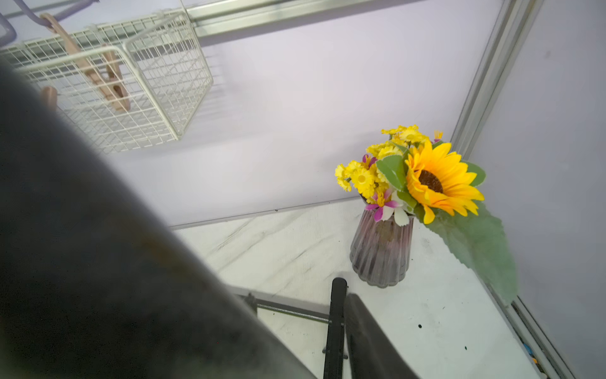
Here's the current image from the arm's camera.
Hey, which is nearer the camera, the point at [276, 253] or the point at [514, 365]?
=> The point at [514, 365]
Give me the range from the camera to the point at [126, 171].
=> Approx. 0.458 m
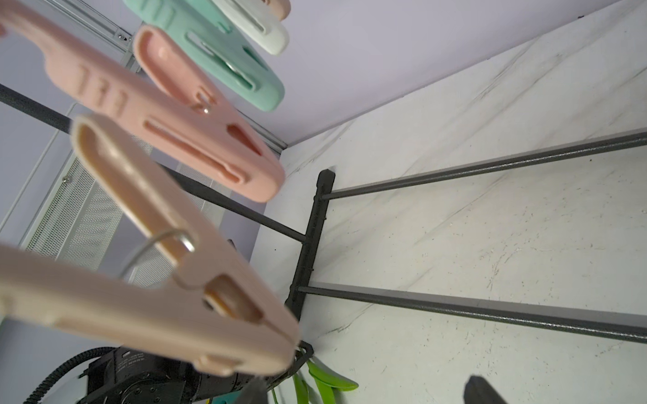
Hey, which is nearer the camera, the point at [459, 327] or the point at [623, 317]?
=> The point at [623, 317]
Give me the range from the camera to the point at [391, 294].
=> Approx. 0.457 m
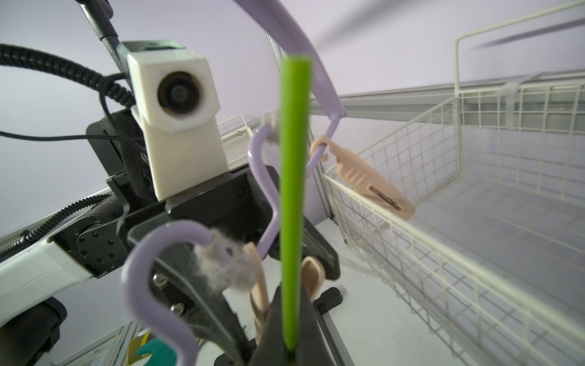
Hey, which is nearer the camera, the point at [528, 36] or the point at [254, 72]?
=> The point at [528, 36]
Give me the range from the camera to the point at [485, 78].
=> Approx. 0.188 m
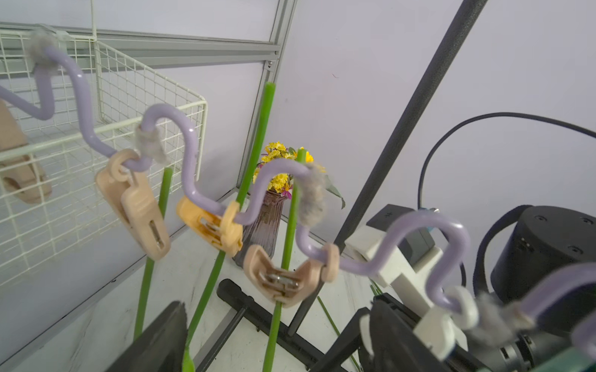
Give me the range from the camera to the point at [550, 1].
=> Approx. 0.428 m
